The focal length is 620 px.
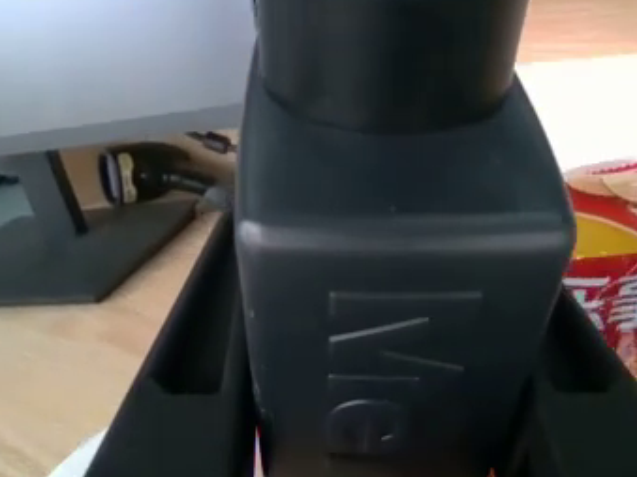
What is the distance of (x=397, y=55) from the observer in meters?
0.063

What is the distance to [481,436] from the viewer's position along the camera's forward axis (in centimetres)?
8.4

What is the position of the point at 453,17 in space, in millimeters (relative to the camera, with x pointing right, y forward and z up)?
(14, 62, 22)

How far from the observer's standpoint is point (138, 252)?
0.502 metres

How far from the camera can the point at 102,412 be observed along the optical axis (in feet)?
1.066

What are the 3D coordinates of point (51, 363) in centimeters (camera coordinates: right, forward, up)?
(-16.8, 38.6, -7.9)

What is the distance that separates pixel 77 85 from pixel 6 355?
8.26 inches

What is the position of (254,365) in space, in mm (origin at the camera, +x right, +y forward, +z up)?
(-8, 76, -16)

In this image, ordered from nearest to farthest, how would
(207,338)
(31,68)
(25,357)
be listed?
(207,338)
(25,357)
(31,68)

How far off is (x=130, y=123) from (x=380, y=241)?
1.458 feet

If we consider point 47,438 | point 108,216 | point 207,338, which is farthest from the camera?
point 108,216

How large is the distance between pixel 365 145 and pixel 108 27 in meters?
0.446

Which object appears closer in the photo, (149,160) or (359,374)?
(359,374)

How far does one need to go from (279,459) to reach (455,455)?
2.5cm

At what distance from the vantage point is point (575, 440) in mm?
73

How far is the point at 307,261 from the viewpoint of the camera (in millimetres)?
63

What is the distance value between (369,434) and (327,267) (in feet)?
0.101

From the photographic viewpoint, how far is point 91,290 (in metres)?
0.457

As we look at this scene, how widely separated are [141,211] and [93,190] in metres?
0.094

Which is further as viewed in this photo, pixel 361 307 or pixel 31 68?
pixel 31 68

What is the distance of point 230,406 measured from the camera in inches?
3.02

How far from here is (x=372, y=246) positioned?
0.204 ft
